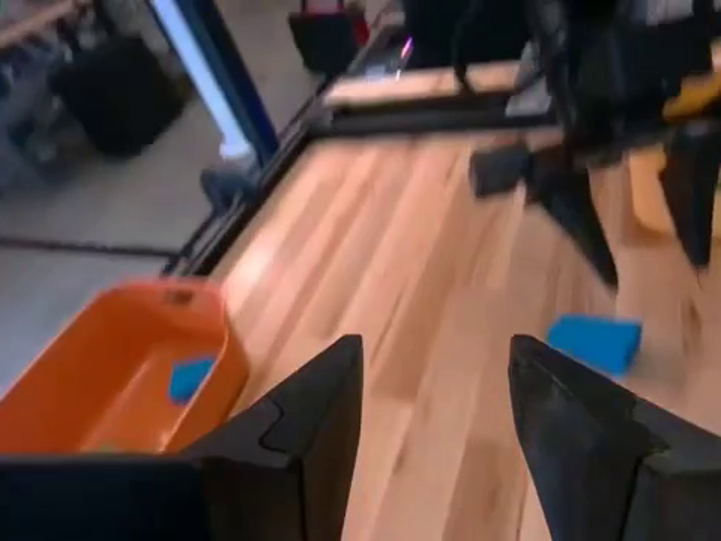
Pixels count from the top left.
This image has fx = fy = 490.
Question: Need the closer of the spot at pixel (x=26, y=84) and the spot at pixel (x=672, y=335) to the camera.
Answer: The spot at pixel (x=672, y=335)

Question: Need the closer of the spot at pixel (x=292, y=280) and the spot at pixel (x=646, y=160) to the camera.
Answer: The spot at pixel (x=646, y=160)

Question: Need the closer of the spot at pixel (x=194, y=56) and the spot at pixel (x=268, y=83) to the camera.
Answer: The spot at pixel (x=194, y=56)

